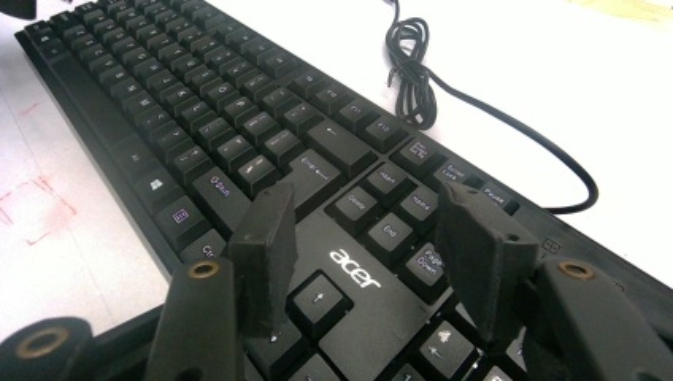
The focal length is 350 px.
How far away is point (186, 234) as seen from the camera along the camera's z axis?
141 mm

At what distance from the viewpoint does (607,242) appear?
0.153 m

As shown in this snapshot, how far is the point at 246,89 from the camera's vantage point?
0.195 m

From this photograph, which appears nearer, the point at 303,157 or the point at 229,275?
the point at 229,275

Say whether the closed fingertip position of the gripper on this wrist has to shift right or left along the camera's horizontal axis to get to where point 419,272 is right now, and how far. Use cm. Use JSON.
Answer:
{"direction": "right", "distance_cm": 2.2}

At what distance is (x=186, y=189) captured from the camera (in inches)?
6.25

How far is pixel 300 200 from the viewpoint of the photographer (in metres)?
0.147

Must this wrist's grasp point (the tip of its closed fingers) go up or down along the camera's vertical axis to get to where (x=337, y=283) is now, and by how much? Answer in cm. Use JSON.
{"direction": "down", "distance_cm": 2.8}

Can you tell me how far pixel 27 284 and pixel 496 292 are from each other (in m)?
0.187

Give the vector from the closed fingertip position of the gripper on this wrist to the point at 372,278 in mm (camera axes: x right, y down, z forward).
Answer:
(5, 27, 16)

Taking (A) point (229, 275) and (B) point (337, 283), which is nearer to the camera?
(A) point (229, 275)

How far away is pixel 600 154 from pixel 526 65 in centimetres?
8.6

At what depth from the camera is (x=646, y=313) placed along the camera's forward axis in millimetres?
114

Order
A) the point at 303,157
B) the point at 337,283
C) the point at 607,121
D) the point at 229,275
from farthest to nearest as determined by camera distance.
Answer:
1. the point at 607,121
2. the point at 303,157
3. the point at 337,283
4. the point at 229,275

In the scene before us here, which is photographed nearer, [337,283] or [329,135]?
[337,283]

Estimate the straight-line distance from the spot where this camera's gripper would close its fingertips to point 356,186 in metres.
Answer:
0.040

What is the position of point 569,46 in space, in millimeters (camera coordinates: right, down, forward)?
(171, -105, 252)

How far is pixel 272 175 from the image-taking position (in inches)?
6.21

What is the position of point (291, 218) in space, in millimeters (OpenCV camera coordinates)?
(-12, 8, 92)

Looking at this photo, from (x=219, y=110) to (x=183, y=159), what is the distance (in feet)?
0.130

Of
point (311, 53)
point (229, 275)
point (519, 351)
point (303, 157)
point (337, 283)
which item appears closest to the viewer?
point (229, 275)

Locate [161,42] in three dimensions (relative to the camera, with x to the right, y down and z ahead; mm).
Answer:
(-118, -100, 232)

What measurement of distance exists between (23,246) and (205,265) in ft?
0.502

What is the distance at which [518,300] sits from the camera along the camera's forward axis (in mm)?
72

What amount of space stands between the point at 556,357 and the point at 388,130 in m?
0.123

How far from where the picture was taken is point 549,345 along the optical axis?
2.48 inches

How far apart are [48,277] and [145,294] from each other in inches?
1.89
